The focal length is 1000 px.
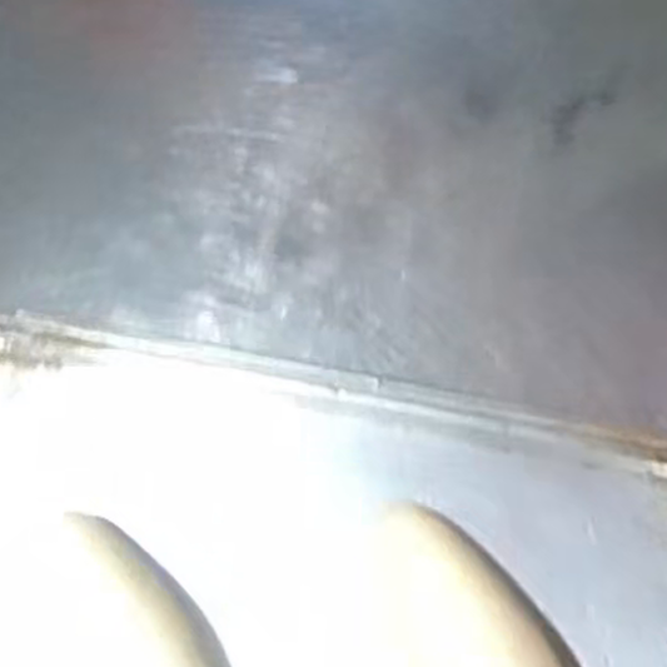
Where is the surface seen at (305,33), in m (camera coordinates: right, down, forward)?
(-0.014, -0.156, 0.510)

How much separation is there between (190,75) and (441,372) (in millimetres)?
201

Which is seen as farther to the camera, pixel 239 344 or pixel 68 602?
pixel 239 344

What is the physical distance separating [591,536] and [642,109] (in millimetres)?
206

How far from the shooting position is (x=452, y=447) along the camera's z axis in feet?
1.39

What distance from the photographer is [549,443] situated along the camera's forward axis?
16.62 inches

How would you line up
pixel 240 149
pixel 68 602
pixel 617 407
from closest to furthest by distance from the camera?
pixel 68 602 → pixel 617 407 → pixel 240 149

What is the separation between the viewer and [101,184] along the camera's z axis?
0.48 metres

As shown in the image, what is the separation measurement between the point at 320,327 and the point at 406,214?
0.07 m

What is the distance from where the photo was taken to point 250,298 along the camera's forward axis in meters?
0.46

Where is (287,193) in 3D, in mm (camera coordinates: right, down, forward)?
(-22, -68, 478)

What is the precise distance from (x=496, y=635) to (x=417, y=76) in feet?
0.88

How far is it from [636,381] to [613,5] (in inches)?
7.84

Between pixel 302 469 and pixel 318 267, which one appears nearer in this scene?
pixel 302 469

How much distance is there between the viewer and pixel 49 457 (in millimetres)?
420

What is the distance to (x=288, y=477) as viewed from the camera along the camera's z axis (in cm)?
42.0

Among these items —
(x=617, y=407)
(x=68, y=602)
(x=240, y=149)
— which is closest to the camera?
(x=68, y=602)

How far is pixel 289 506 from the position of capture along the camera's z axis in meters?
0.42

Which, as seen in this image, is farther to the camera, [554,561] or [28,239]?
[28,239]

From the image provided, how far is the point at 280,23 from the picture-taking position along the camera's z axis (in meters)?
0.51

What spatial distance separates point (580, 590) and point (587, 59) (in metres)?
0.25

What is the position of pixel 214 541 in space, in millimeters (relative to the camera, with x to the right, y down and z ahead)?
(-49, 84, 411)

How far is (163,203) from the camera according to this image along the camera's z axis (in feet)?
1.57
